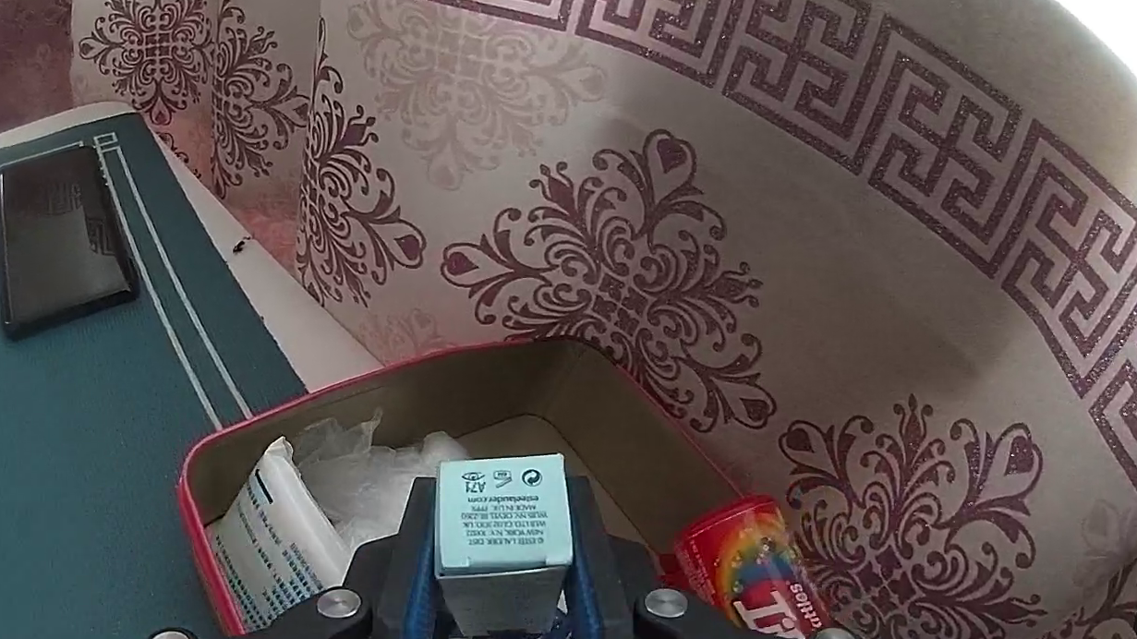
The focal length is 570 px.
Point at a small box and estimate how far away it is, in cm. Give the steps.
Location: (502, 516)
Opposite edges: (435, 547), (573, 542)
Apparent size = √((573 − 435)² + (547 − 542)²) = 138 px
Physical size ≈ 2.4 cm
Distance from the camera = focal length × physical size ÷ apparent size = 570 × 2.4 ÷ 138 = 9.9 cm
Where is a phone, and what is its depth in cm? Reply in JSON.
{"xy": [57, 237], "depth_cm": 24.1}
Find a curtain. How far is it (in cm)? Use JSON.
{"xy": [690, 122], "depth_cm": 16.5}
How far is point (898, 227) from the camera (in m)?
0.133
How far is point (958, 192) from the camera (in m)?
0.116
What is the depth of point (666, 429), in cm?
22.4
